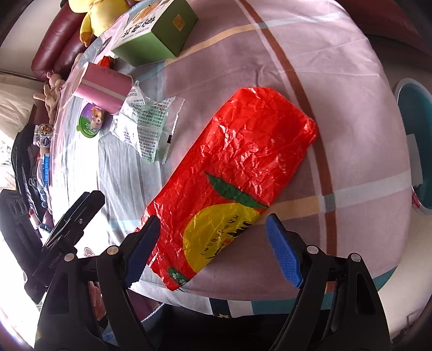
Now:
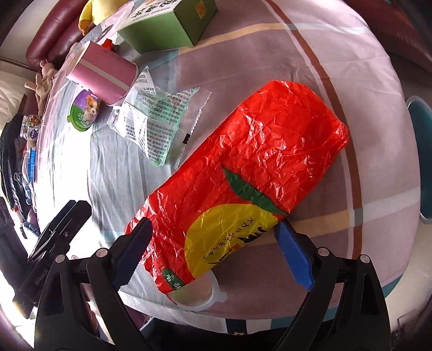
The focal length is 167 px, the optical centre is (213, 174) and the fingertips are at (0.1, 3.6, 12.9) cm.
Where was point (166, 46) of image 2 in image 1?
[154, 59]
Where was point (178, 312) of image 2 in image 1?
[170, 292]
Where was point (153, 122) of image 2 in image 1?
[141, 128]
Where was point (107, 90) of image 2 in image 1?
[108, 102]
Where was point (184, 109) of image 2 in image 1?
[165, 115]
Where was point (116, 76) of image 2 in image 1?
[114, 89]
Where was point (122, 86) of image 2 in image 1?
[120, 97]
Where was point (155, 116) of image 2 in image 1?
[142, 123]
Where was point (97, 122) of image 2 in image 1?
[103, 129]
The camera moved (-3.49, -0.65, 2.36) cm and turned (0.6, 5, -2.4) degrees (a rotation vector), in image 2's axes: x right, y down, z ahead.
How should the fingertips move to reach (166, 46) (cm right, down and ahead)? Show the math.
Same point in image 1: (154, 59)
Lens distortion: too large to triangulate
Depth: about 15.9 cm
Right of the camera: about -5.9 cm
Down from the camera: about -16.2 cm
From the fingertips = (right, down, depth) - fingertips = (-5.9, -16.2, 15.9) - (0.1, 3.6, 12.9) = (-6.0, -19.8, 3.0) cm
Between the fingers? no
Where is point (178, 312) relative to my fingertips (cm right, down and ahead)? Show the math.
Same point in image 1: (170, 292)
Lens distortion: too large to triangulate
Depth: about 13.1 cm
Right of the camera: about -3.8 cm
Down from the camera: about 15.0 cm
From the fingertips = (right, down, depth) - fingertips = (-3.8, 15.0, 13.1) - (0.1, 3.6, 12.9) = (-3.9, 11.4, 0.2) cm
Between the fingers? no
